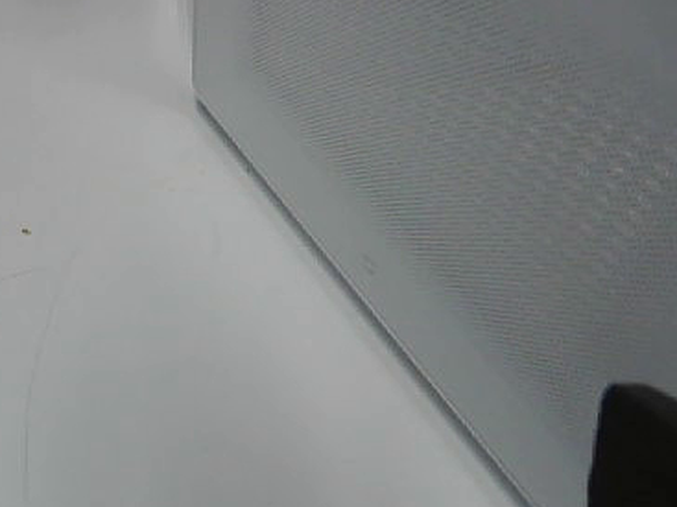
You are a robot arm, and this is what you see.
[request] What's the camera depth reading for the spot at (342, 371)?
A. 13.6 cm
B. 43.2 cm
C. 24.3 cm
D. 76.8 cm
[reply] B.
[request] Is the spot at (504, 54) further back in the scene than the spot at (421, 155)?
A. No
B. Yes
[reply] A.
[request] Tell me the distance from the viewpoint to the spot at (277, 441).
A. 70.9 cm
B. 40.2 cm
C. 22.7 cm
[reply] B.
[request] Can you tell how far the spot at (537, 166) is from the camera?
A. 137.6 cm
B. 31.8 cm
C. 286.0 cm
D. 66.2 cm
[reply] B.
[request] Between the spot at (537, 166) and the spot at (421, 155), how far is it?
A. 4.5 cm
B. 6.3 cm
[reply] B.
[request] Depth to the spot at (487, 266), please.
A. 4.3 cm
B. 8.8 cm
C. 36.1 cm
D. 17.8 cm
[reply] C.
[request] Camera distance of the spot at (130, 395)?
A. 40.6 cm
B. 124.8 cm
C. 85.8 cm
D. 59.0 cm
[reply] A.
